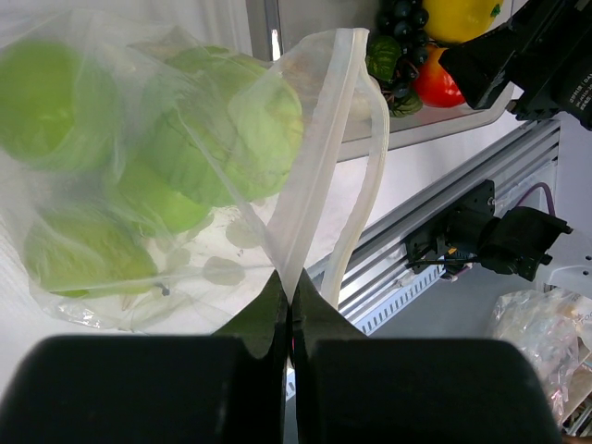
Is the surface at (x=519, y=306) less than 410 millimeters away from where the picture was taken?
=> No.
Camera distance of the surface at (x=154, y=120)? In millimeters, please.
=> 265
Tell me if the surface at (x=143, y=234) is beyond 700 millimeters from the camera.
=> No.
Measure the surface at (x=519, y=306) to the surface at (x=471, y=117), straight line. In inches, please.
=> 20.2
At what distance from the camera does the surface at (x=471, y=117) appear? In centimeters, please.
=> 39.6
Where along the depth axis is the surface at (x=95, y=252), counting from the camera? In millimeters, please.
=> 276
